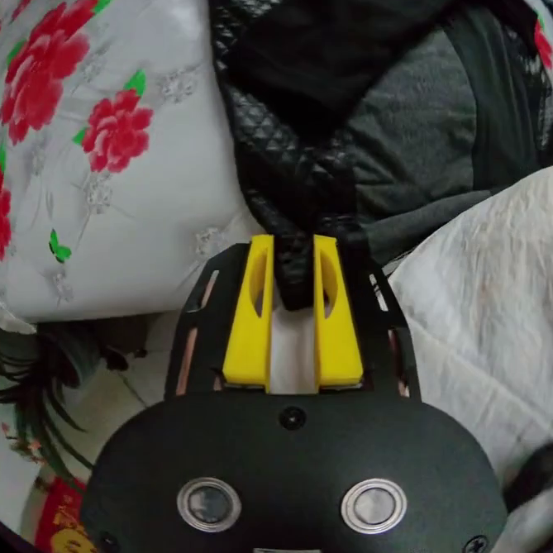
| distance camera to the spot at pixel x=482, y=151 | 16.5 centimeters. |
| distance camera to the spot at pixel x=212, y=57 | 14.8 centimeters. |
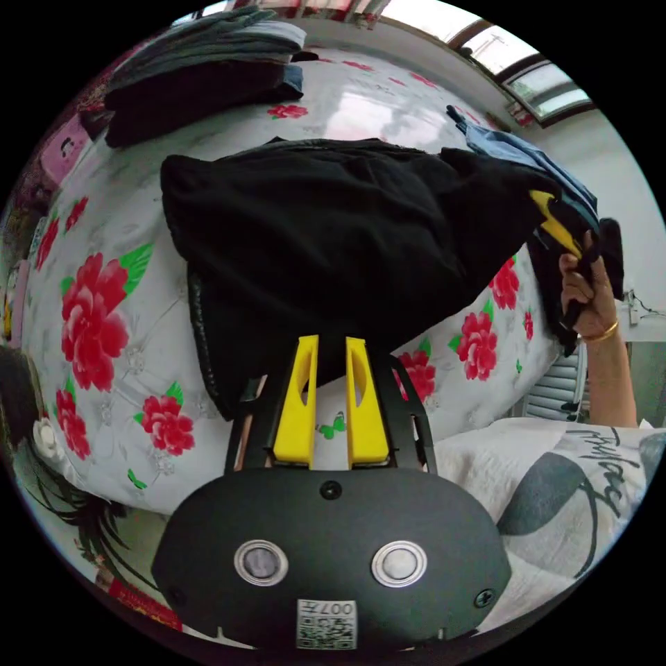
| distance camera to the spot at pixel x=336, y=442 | 24.1 centimeters. |
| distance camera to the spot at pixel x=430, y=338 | 29.1 centimeters. |
